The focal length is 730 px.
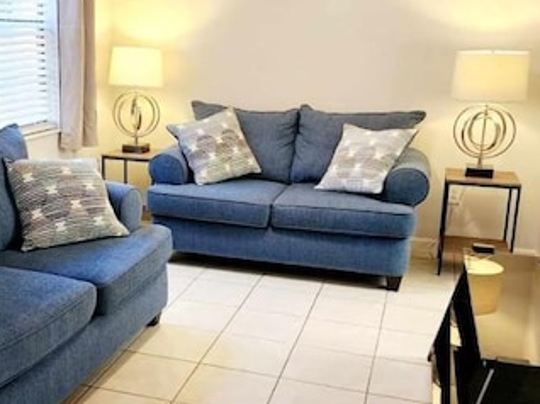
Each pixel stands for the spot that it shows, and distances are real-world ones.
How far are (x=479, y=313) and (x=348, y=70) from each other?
8.60 feet

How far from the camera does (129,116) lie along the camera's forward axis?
531cm

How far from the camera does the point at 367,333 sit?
3561 millimetres

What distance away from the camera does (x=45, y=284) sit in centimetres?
258

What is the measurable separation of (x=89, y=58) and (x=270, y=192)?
149 cm

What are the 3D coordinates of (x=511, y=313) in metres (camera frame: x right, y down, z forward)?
(0.81, 0.38, 2.62)

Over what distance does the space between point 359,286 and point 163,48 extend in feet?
7.28

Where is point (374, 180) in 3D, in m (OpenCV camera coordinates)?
(0.57, -0.12, 4.24)

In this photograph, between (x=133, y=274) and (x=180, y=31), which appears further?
(x=180, y=31)

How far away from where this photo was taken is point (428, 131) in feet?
16.1

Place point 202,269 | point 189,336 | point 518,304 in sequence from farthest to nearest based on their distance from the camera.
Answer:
1. point 202,269
2. point 189,336
3. point 518,304

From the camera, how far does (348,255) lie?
13.6ft

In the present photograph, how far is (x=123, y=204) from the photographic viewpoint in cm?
344

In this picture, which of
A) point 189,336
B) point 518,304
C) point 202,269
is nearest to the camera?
point 518,304

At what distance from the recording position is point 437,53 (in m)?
4.81

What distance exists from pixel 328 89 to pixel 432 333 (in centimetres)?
198

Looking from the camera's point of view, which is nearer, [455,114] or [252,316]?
[252,316]

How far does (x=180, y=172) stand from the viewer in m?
4.40

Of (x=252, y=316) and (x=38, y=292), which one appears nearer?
(x=38, y=292)

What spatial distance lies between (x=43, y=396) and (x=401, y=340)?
177 cm

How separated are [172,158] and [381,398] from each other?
6.77 ft

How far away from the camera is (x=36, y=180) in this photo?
319cm

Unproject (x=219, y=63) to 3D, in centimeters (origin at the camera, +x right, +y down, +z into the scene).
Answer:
(-35, -96, 511)
